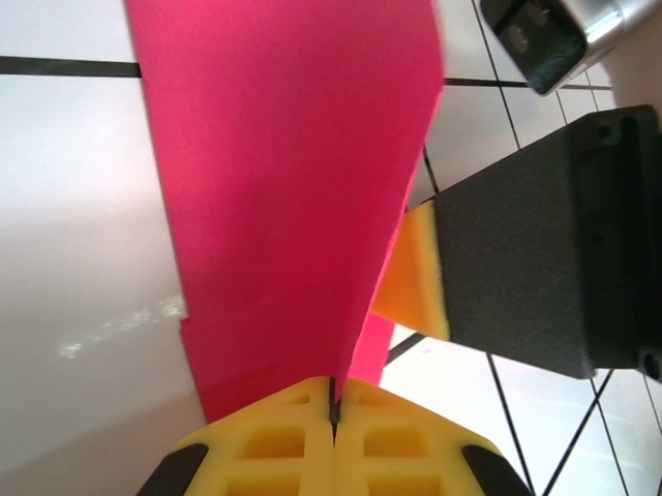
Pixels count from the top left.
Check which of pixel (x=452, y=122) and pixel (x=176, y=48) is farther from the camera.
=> Pixel (x=452, y=122)
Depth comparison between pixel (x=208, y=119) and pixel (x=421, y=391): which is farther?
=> Pixel (x=421, y=391)
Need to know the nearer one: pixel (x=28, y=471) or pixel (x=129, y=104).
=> Pixel (x=28, y=471)
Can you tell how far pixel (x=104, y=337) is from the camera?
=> 87mm
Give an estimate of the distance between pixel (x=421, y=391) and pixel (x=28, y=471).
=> 116mm
